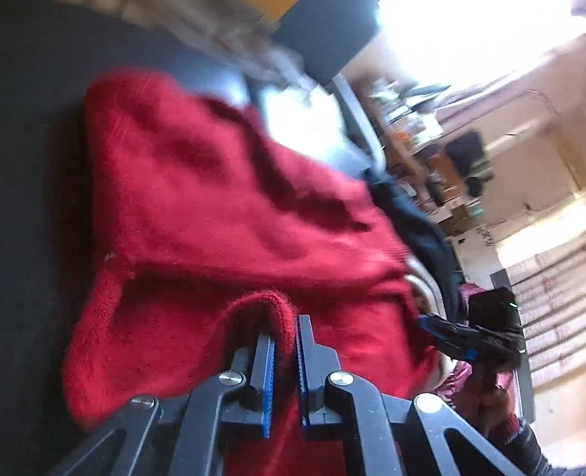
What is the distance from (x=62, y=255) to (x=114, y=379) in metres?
0.073

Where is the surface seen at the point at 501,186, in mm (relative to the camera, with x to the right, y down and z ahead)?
(2381, -601, 2578)

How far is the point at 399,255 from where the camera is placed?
1.301 ft

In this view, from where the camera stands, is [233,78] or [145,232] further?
[233,78]

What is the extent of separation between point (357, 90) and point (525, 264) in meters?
2.649

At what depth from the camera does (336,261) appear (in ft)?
0.857

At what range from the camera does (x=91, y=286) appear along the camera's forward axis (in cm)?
12.6

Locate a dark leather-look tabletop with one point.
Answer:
(1, 165)

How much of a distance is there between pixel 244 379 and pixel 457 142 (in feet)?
9.345

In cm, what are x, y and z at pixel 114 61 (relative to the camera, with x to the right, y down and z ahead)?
(-17.5, -17.7, 19.9)

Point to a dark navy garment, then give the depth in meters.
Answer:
(424, 230), 0.562 meters

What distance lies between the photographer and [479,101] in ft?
4.698

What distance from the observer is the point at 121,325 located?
0.415ft

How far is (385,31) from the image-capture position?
1.090 metres

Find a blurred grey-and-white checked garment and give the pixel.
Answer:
[180, 0]

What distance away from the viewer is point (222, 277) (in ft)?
0.555

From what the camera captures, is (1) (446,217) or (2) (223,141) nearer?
(2) (223,141)

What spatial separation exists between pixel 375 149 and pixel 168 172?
89.3cm

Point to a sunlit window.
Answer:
[475,4]

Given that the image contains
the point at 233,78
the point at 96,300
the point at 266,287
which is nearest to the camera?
the point at 96,300

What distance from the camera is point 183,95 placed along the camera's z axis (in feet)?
0.658

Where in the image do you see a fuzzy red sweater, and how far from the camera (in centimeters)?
(217, 211), 18.3 centimeters
